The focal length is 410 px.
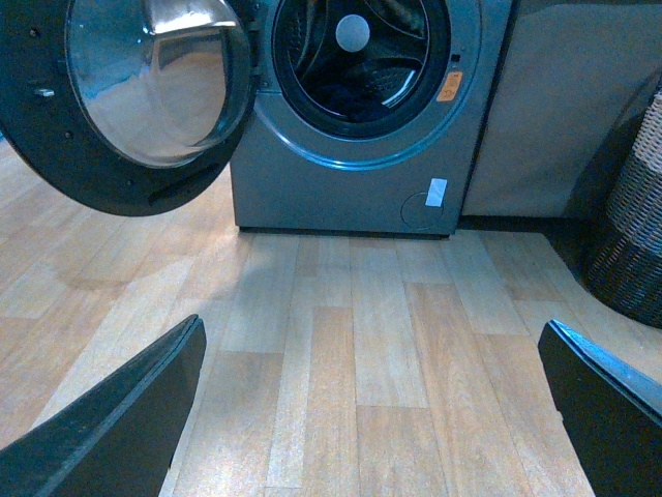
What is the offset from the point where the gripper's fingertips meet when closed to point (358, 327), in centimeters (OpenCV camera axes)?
(4.9, 13.8, 78.2)

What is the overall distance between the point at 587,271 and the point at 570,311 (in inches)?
5.75

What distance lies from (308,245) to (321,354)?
0.37 metres

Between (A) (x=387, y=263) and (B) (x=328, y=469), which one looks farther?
(A) (x=387, y=263)

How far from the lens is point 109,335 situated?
82.3 centimetres

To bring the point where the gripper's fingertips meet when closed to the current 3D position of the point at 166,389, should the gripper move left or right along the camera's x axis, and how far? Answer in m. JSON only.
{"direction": "left", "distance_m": 0.043}

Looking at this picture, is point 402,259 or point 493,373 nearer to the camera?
point 493,373

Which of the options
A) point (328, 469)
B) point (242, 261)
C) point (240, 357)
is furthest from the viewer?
point (242, 261)

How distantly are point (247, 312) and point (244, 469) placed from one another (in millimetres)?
354

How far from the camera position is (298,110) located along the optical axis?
93.9 centimetres

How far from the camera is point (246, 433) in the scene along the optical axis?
0.66 metres

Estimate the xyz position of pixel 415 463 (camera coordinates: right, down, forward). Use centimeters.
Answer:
(13.1, 32.3, 63.6)

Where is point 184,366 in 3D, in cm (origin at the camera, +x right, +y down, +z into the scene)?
(-3.2, 2.4, 9.0)

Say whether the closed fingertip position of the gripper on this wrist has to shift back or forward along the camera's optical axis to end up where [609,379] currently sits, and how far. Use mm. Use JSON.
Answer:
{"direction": "back", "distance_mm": 23}

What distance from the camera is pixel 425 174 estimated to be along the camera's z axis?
1.02m

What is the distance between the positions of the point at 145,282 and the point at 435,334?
0.67 metres

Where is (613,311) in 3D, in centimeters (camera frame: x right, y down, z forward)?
(67.7, 13.5, 97.7)

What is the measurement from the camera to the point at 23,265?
38.63 inches

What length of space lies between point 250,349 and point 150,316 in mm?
238

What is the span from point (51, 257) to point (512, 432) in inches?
42.87

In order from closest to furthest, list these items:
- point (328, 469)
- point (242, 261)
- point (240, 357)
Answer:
point (328, 469), point (240, 357), point (242, 261)

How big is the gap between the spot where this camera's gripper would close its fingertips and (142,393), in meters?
0.05

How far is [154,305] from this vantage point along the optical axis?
89.9 cm

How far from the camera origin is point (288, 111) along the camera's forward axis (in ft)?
3.07

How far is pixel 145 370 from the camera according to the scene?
79 mm

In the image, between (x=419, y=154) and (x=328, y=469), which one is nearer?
(x=328, y=469)

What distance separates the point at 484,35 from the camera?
2.779 feet
